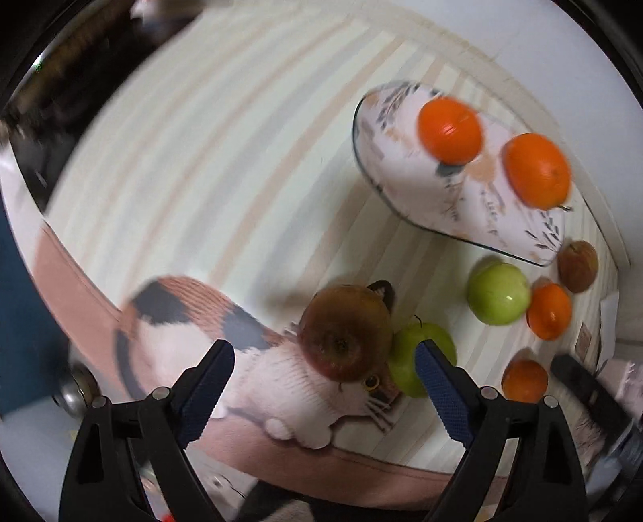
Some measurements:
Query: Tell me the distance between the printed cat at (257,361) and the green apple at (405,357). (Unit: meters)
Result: 0.113 meters.
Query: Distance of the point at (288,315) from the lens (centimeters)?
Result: 18.7 centimeters.
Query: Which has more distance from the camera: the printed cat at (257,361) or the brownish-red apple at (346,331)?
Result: The printed cat.
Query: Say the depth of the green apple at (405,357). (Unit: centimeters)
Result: 15.4 centimeters.
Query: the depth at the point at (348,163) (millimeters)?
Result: 197 millimeters.
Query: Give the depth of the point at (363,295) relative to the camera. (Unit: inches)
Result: 5.8 inches.
